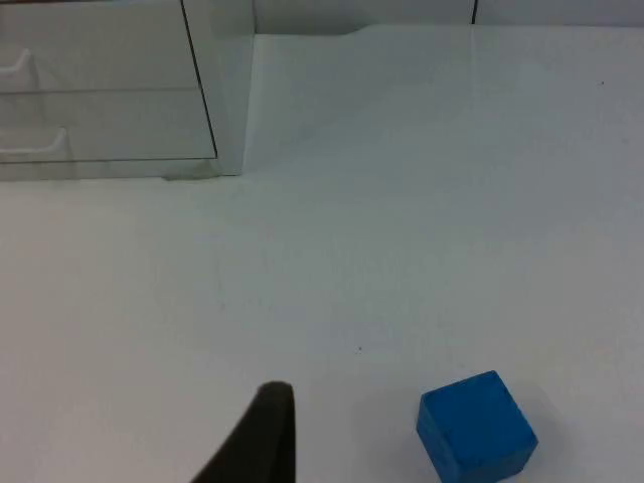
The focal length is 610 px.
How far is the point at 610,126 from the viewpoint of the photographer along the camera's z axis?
572 mm

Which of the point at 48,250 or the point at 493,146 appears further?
the point at 493,146

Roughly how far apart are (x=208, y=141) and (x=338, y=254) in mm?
148

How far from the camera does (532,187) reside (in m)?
0.531

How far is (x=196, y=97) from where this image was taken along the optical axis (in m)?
0.490

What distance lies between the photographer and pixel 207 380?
0.436m

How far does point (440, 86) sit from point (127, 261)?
0.355 metres

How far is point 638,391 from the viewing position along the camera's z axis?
0.408m

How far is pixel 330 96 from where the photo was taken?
2.075 ft

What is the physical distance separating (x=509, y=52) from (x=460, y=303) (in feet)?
1.091

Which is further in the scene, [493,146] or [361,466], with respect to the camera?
[493,146]

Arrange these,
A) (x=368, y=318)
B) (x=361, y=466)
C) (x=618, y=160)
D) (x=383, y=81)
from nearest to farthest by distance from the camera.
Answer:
(x=361, y=466) < (x=368, y=318) < (x=618, y=160) < (x=383, y=81)

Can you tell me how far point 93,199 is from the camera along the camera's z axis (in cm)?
56.0

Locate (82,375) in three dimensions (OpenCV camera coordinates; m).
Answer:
(-0.172, 0.084, 0.446)

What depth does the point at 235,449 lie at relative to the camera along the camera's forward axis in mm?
91

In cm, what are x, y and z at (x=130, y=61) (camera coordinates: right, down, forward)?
(-14.4, -15.0, 46.8)

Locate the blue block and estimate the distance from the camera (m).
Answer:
[475,428], 0.349 m

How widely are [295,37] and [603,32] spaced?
1.102 feet
